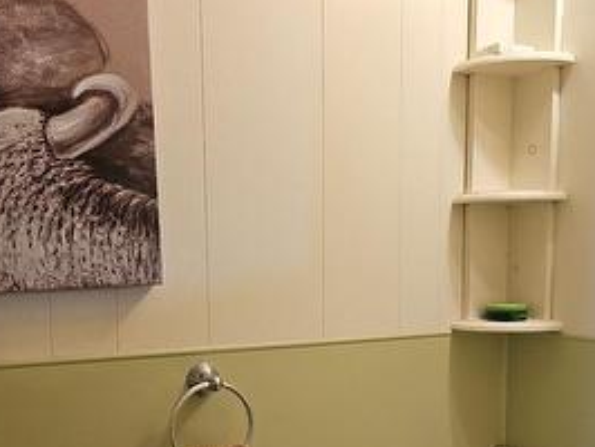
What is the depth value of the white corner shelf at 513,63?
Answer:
Maybe 1.76 meters.
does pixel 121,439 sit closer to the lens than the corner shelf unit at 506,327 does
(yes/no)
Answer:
Yes
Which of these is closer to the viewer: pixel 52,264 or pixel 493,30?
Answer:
pixel 52,264
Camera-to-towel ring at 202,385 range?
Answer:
I'd say 1.60 meters.
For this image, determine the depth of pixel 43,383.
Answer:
1.51 meters, roughly.
